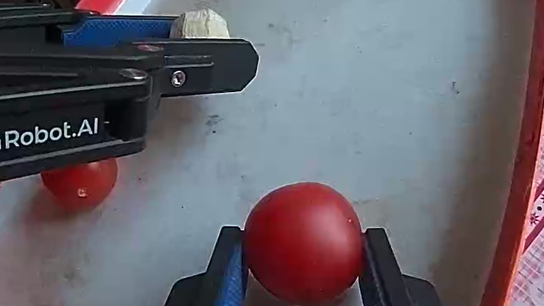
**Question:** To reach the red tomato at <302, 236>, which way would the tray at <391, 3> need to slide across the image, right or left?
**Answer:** left

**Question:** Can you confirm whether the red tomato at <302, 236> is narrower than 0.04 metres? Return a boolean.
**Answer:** True

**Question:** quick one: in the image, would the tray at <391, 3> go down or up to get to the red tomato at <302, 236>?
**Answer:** down

